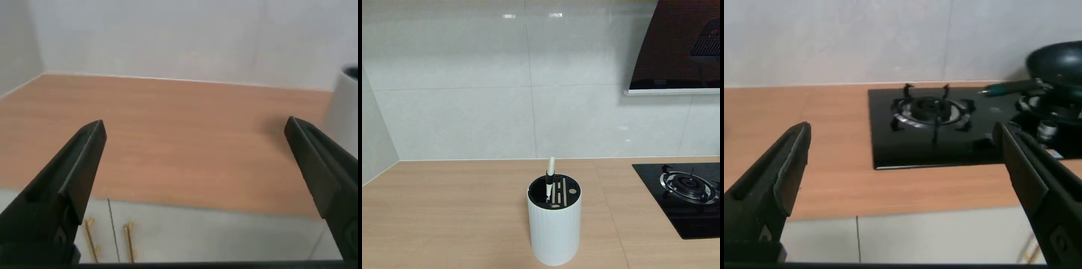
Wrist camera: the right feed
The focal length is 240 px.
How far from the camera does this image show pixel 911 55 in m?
0.841

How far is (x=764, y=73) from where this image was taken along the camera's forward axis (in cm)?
78.9

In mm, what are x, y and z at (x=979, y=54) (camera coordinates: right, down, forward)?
(270, -284, 882)

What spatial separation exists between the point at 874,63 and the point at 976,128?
43.1 centimetres

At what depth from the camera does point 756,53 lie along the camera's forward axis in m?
0.753

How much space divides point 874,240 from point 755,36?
2.287ft

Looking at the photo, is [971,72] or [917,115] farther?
[971,72]

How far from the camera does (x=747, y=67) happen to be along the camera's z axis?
0.771 metres

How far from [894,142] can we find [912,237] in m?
0.195

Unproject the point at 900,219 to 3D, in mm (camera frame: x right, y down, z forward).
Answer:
(-5, 155, 448)

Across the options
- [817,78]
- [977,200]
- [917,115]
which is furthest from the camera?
[817,78]

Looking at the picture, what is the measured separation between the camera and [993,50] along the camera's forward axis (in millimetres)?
882

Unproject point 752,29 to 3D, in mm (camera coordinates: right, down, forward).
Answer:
(-463, -322, 712)

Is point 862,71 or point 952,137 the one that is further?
point 862,71

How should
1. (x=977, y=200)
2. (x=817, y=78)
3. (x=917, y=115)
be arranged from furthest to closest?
1. (x=817, y=78)
2. (x=917, y=115)
3. (x=977, y=200)

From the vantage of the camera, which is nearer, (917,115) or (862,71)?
(917,115)

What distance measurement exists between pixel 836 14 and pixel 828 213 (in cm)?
60.6

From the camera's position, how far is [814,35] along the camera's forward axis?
753 millimetres

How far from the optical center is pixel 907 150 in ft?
1.659

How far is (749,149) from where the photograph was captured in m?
0.501

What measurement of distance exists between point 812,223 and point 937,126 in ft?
1.099

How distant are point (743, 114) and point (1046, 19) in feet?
3.267

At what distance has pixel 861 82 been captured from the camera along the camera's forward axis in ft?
2.817
